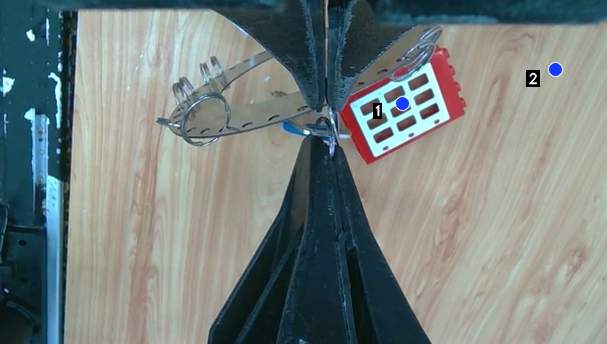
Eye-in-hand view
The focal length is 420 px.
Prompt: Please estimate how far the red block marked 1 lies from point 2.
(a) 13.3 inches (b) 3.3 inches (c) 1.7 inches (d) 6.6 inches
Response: (d)

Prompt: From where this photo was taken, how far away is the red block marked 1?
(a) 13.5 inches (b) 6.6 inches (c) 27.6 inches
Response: (a)

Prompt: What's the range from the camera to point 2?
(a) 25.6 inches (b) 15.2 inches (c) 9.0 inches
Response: (b)

